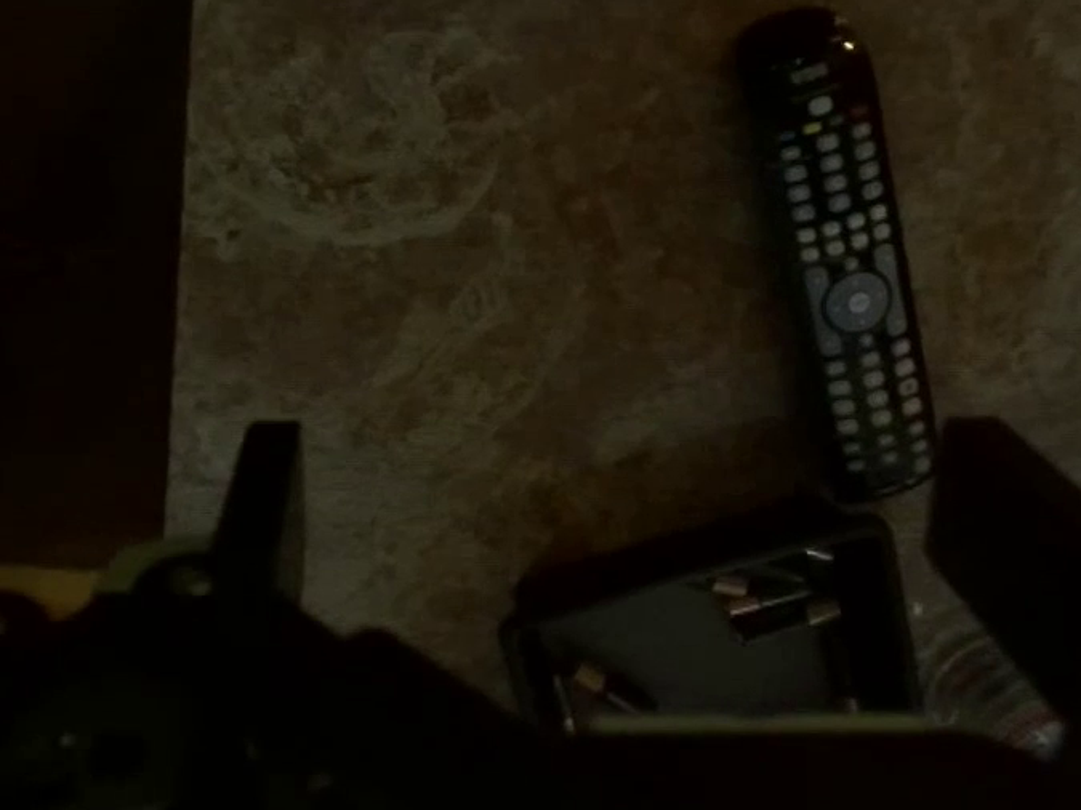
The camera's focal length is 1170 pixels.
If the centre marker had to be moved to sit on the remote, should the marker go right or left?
right
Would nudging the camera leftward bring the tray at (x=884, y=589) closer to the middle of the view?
no
